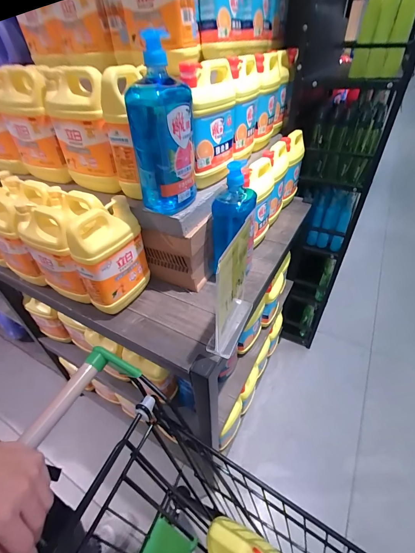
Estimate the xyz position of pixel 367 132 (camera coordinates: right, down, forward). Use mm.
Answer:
(505, -456, 852)

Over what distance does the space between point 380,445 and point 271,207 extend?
1142 mm

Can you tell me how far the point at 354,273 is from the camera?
1975 millimetres

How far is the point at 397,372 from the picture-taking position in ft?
4.394

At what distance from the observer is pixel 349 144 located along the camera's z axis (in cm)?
89.3

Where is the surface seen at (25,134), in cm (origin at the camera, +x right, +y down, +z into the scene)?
(-40.5, -31.7, 59.6)

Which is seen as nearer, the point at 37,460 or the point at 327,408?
the point at 37,460

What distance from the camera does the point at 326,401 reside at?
4.340ft

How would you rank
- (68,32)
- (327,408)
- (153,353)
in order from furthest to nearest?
(327,408) > (68,32) > (153,353)

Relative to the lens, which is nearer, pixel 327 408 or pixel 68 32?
pixel 68 32

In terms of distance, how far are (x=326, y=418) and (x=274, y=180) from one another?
3.735 ft

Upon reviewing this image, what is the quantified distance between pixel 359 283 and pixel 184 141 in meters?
1.854

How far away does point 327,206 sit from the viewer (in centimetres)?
105.6

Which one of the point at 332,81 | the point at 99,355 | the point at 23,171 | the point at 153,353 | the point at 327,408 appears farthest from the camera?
the point at 327,408

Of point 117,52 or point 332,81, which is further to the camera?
point 332,81

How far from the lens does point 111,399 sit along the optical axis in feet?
3.751

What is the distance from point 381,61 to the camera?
741 millimetres

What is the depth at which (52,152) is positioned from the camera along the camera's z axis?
0.613m

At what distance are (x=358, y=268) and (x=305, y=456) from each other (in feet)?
4.570

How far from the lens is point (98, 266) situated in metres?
0.501

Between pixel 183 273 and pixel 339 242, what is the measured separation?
0.752m

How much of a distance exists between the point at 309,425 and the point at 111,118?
1.401m

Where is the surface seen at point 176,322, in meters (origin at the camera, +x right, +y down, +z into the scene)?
(-0.067, 0.100, 0.579)
